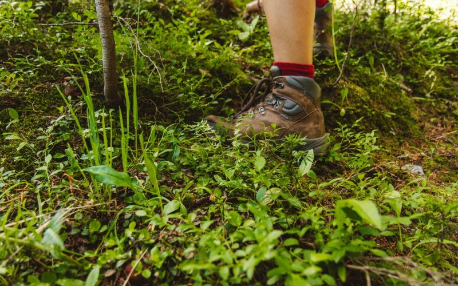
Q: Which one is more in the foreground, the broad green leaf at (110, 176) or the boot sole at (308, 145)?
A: the broad green leaf
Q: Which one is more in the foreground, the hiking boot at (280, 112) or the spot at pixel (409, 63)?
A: the hiking boot at (280, 112)
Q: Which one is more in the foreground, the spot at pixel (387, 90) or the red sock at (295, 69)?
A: the red sock at (295, 69)
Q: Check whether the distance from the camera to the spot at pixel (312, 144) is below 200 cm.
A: yes
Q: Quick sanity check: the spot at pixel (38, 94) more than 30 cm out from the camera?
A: yes
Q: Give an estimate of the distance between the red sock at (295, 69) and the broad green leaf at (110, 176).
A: around 49.8 cm
